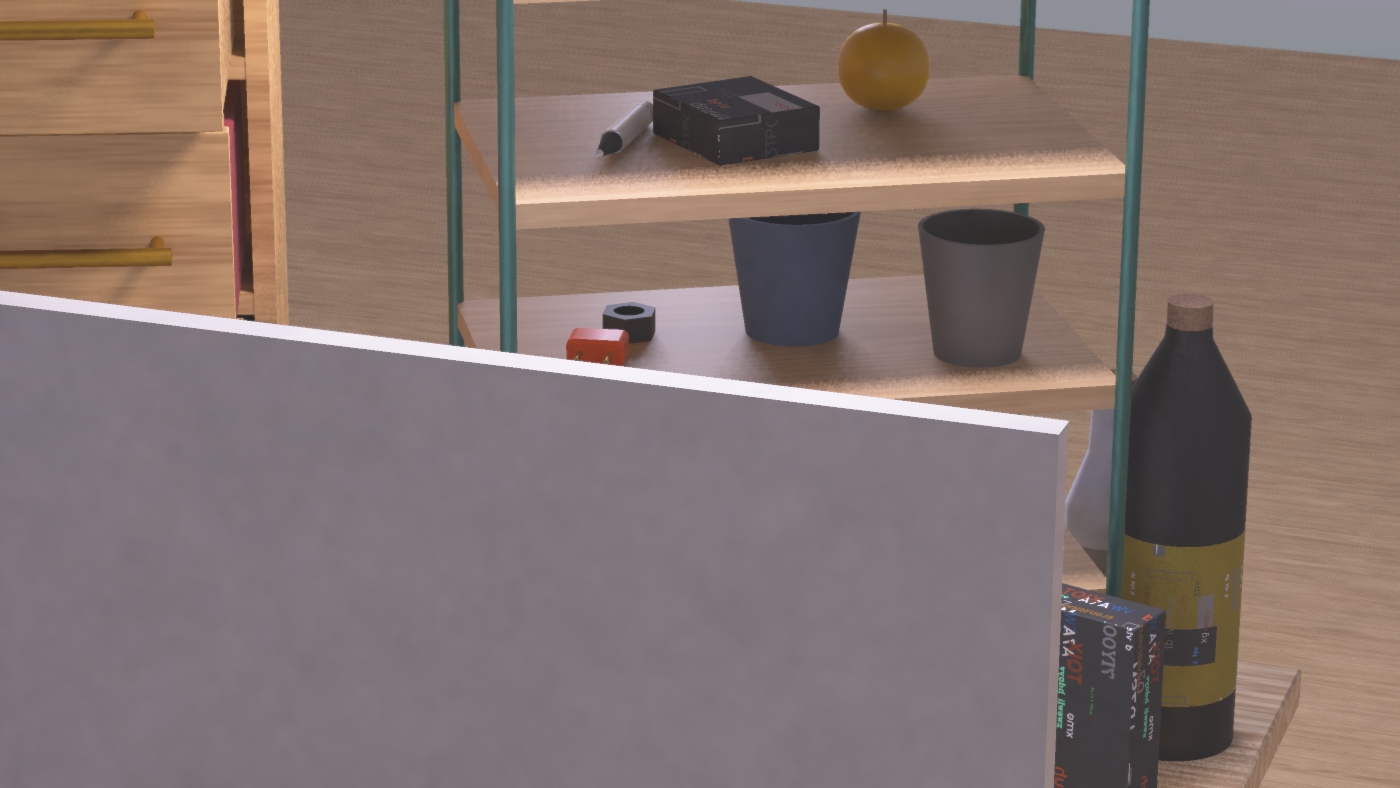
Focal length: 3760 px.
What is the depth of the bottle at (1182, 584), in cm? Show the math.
Real span: about 31.7 cm
Endpoints: (1174, 760), (1196, 294)
Span in pixels = sqrt((1196 - 1174)^2 + (760 - 294)^2) = 467 px
Depth = focal length * real span / span in pixels = 3760 * 31.7 / 467 = 255.2 cm
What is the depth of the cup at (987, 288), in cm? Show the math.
Real span: about 6.8 cm
Endpoints: (926, 288), (1033, 288)
Span in pixels = 1033 - 926 = 107 px
Depth = focal length * real span / span in pixels = 3760 * 6.8 / 107 = 239.0 cm
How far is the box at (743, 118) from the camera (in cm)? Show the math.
Real span: about 11.1 cm
Endpoints: (653, 132), (819, 108)
Span in pixels = sqrt((819 - 653)^2 + (132 - 108)^2) = 168 px
Depth = focal length * real span / span in pixels = 3760 * 11.1 / 168 = 248.4 cm
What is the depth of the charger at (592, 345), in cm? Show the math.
Real span: about 3.9 cm
Endpoints: (566, 343), (628, 348)
Span in pixels = sqrt((628 - 566)^2 + (348 - 343)^2) = 62 px
Depth = focal length * real span / span in pixels = 3760 * 3.9 / 62 = 236.5 cm
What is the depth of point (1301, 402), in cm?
508.2
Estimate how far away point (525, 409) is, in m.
1.883
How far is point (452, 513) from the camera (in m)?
1.916
